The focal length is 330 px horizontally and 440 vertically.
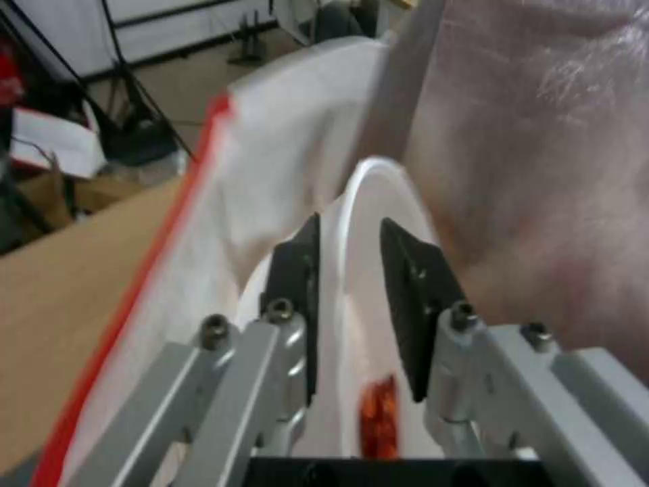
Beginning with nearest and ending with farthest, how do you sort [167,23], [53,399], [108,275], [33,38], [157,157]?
[53,399]
[108,275]
[157,157]
[33,38]
[167,23]

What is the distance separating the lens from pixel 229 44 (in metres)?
2.824

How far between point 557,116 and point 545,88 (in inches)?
0.78

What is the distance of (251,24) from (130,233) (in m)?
2.745

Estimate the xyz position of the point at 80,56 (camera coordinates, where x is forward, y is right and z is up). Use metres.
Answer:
(2.240, -1.696, 0.973)

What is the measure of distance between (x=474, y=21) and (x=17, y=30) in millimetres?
2640

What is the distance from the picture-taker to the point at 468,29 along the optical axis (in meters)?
0.272

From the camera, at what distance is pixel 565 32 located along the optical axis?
0.816 feet

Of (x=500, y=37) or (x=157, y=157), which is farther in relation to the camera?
(x=157, y=157)

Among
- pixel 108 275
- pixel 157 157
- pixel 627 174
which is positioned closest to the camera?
pixel 627 174

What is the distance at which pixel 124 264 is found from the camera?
17.86 inches

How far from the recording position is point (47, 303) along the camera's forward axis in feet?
1.362

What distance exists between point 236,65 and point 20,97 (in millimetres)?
1383

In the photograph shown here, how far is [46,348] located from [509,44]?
539 millimetres

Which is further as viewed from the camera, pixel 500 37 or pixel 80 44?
pixel 80 44

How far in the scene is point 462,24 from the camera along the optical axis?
270 millimetres

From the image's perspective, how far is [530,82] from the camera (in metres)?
0.272

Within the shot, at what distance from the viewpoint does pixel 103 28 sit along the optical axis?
2.233m

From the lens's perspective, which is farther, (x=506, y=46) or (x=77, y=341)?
(x=77, y=341)

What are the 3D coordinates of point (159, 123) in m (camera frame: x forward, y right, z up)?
(1.741, -0.882, 0.483)

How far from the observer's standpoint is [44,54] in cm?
211.4

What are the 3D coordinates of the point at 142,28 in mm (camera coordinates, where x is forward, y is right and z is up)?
(2384, -1342, 1186)

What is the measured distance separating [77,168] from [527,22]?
63.14 inches
